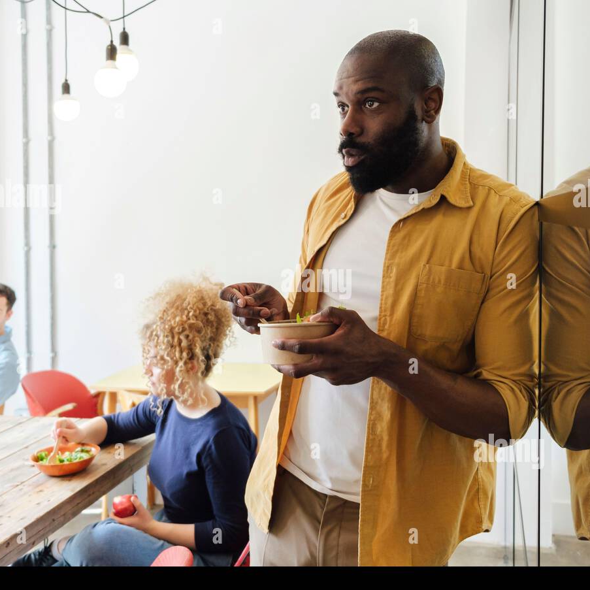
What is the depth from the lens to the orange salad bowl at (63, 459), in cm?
155.3
